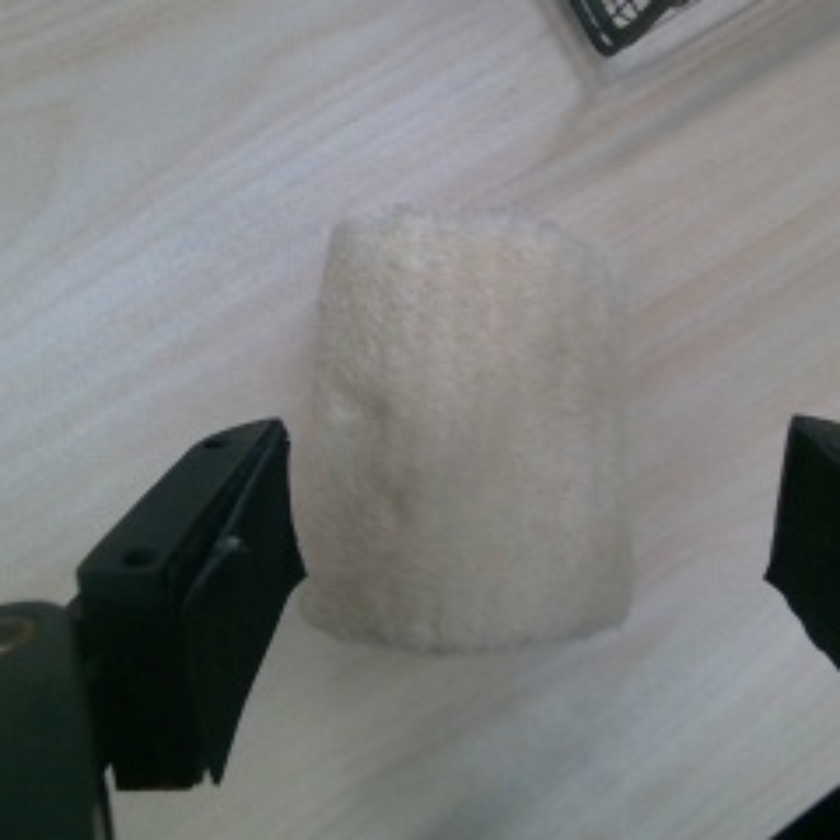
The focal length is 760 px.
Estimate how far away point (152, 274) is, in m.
0.173
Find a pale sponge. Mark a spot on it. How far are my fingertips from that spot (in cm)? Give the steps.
Where the fingertips would meet: pixel (527, 471), depth ≈ 11.4 cm
Pale sponge: pixel (460, 481), depth ≈ 12.7 cm
Ahead = object depth − fingertip depth = 12.7 − 11.4 = 1.3 cm
Right of the fingertips ≈ -1.0 cm
Down from the fingertips ≈ 0.3 cm
Total distance = √(ahead² + right² + down²) = √(1.3² + (-1.0)² + 0.3²) = 1.7 cm
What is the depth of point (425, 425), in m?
0.128
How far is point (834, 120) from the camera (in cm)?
20.9
